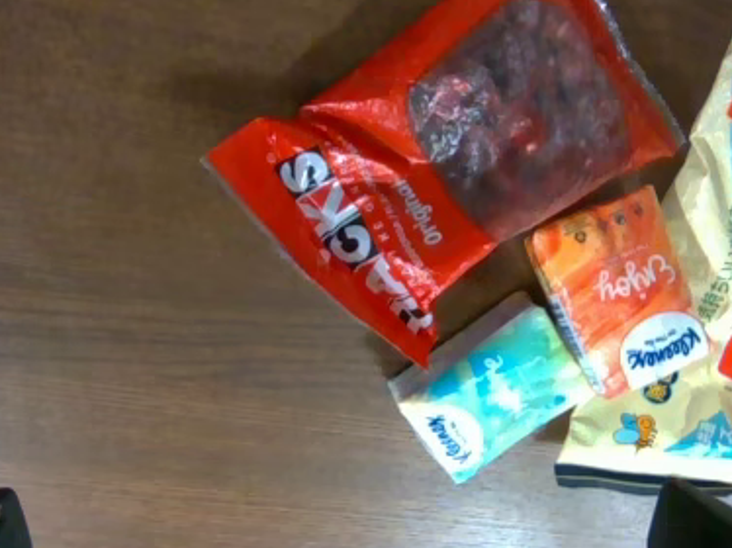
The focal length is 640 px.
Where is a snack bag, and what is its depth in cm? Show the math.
Location: (496, 112)
Edges: (304, 269), (603, 13)
Span in pixels = sqrt((603 - 304)**2 + (269 - 13)**2) = 394 px
Actual span ~ 14.8 cm
Distance from the camera = focal length * actual span / span in pixels = 640 * 14.8 / 394 = 24.0 cm
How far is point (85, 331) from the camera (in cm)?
27.2
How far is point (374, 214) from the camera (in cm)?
24.3
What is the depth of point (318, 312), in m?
0.282
